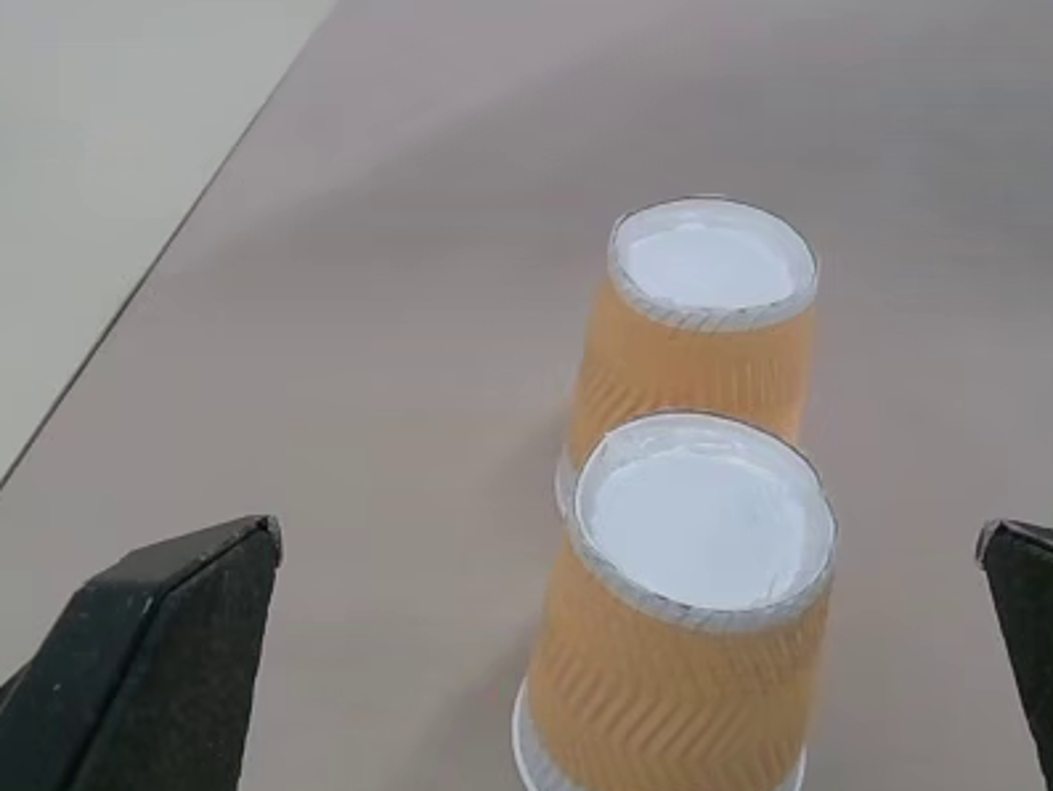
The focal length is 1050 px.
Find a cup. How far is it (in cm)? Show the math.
Location: (661, 712)
Opposite edges: (545, 609), (815, 677)
Size in pixels = sqrt((815 - 545)^2 + (677 - 609)^2) = 278 px
Actual size ≈ 5.4 cm
Distance from the camera = focal length * actual size / size in pixels = 1050 * 5.4 / 278 = 20.4 cm
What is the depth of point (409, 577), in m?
0.287
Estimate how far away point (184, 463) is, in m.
0.315
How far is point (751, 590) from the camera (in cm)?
18.2
